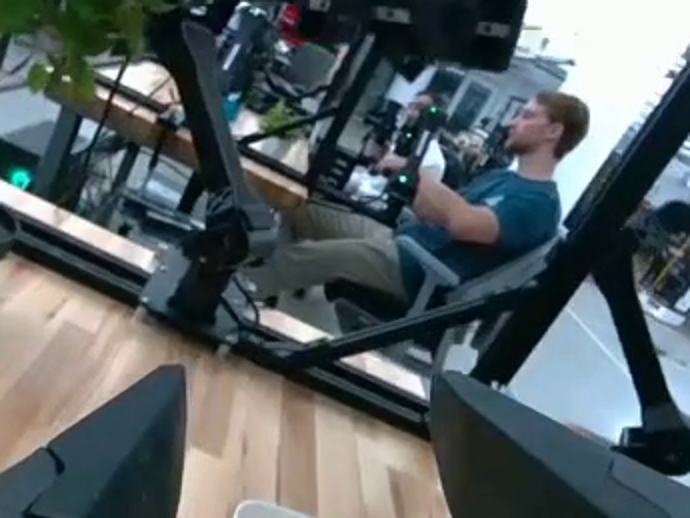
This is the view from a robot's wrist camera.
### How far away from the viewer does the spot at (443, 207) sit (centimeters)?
227.2

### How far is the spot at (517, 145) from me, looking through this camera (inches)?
95.7

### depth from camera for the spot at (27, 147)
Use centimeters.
214.0

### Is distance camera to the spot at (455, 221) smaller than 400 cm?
Yep.

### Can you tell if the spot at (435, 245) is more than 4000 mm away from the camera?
Nope.

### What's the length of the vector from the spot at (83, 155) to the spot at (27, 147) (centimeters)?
25.7

